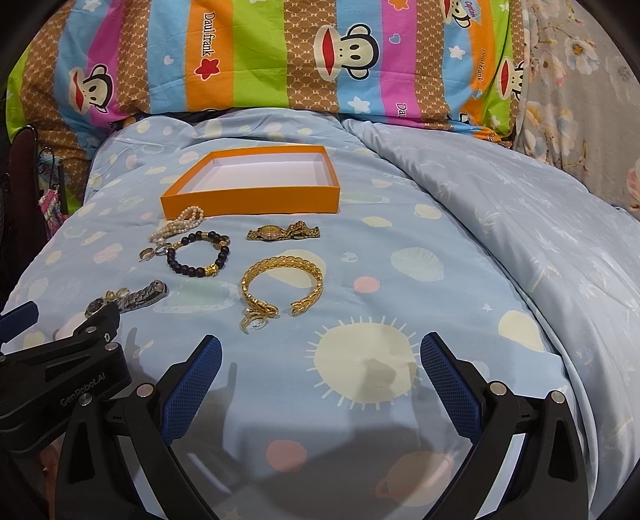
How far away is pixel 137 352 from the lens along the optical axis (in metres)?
0.127

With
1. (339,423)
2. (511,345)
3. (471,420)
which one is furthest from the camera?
(511,345)

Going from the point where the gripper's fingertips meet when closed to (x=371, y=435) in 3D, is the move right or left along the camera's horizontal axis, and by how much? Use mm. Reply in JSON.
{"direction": "right", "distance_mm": 24}

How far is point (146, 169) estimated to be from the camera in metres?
0.425

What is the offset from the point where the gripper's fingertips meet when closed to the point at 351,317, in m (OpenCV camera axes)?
(0.019, -0.005, 0.034)

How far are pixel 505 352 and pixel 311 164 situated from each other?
39.1 cm

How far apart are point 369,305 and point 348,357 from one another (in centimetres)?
4.4

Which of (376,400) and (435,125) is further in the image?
(435,125)

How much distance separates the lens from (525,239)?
194mm

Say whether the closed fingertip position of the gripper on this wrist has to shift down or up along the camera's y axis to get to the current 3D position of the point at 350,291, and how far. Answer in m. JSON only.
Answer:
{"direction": "up", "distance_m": 0.021}

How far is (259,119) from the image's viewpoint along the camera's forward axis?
0.526 metres

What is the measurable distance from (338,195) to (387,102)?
58.3cm

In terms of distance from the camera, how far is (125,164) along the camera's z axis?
1.610 feet

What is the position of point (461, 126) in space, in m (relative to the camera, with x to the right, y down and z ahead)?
(0.487, -0.497, 0.657)

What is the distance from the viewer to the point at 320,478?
0.086m

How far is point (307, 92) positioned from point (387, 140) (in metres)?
0.297

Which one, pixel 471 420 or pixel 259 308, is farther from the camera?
pixel 259 308

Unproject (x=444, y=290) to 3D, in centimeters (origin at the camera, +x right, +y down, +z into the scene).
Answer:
(9.9, 1.7, 18.2)

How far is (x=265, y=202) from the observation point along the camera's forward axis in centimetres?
25.1

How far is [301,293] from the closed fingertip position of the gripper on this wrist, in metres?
0.054

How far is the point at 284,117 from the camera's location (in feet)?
1.714

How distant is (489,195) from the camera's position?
274 millimetres

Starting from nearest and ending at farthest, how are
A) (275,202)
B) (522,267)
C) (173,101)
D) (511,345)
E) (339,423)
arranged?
1. (339,423)
2. (511,345)
3. (522,267)
4. (275,202)
5. (173,101)

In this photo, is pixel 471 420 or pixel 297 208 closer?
pixel 471 420

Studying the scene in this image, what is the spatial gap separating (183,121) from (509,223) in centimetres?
75.2

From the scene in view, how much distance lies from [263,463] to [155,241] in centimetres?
23.4

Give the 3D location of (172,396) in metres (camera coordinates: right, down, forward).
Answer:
(-0.049, 0.042, 0.063)
